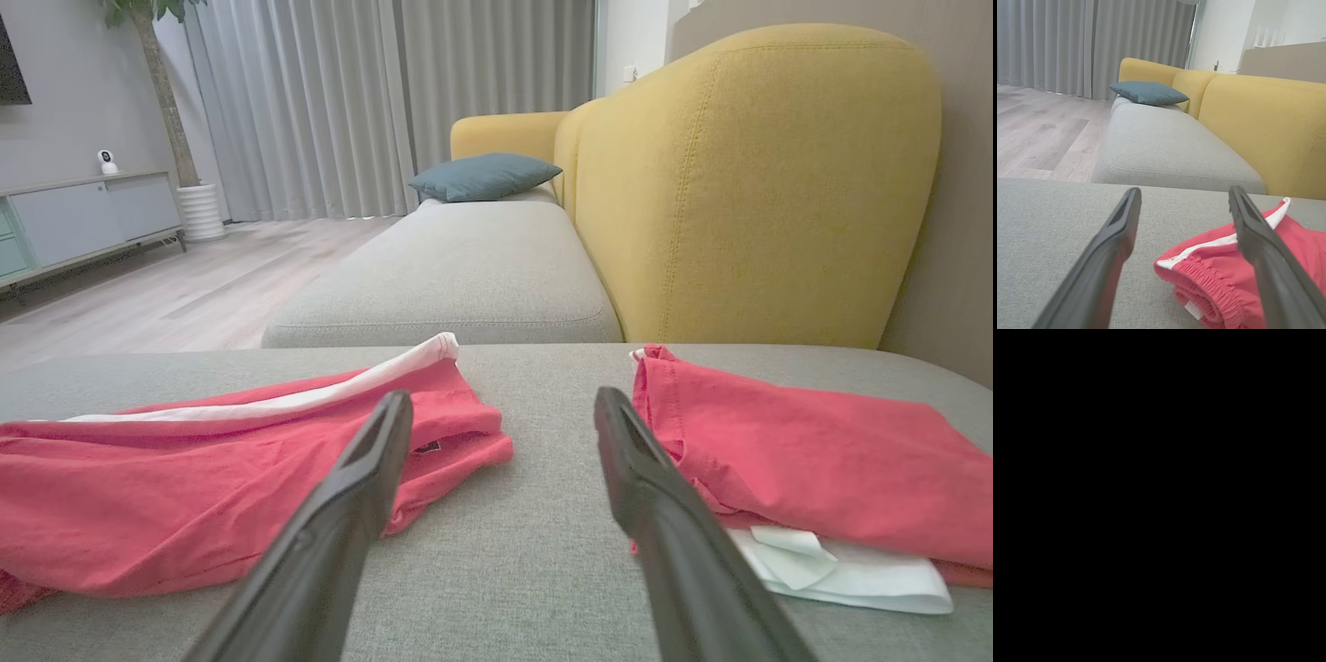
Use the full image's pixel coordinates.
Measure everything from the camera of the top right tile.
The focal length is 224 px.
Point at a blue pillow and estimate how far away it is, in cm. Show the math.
Location: (1149, 93)
Edges: (1110, 85), (1190, 100)
Size in the image = √((1190 − 1110)² + (100 − 85)²) = 81 px
True size ≈ 66.0 cm
Depth = focal length × true size ÷ size in the image = 224 × 66.0 ÷ 81 = 182.5 cm
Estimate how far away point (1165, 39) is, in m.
3.36
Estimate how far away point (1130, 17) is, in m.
3.14
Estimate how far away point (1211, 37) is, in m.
2.54
